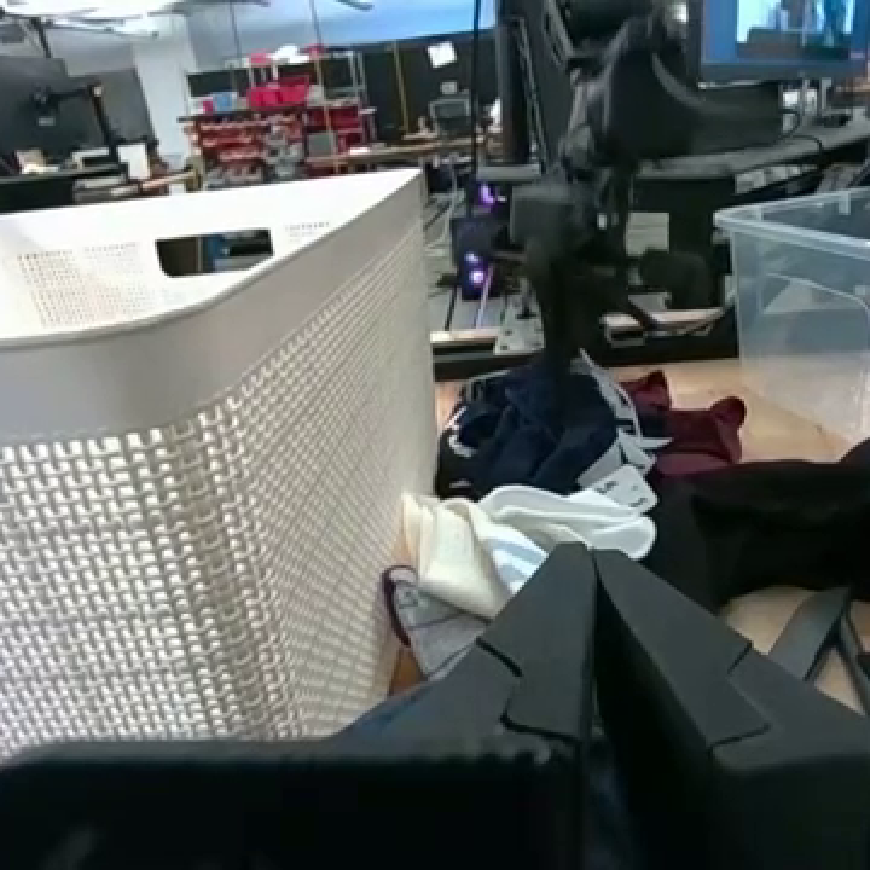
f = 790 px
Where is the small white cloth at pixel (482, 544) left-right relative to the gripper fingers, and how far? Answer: Left 2.7cm
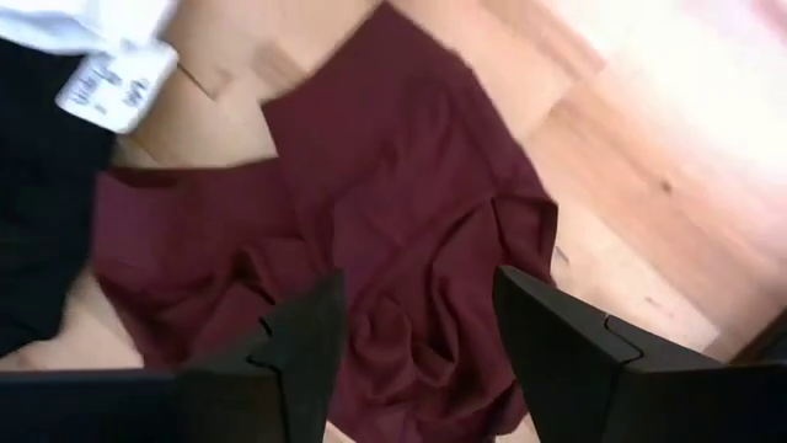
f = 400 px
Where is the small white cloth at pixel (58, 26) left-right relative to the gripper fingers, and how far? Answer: Left 18.0cm
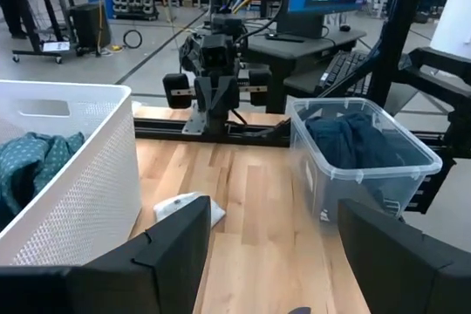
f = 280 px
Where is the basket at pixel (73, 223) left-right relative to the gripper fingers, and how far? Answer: Left 18.4cm
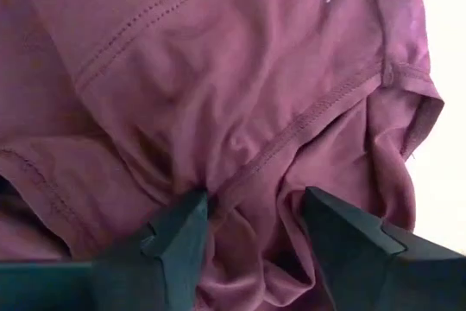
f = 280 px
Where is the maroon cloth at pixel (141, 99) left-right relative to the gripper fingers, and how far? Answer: Left 3.9cm
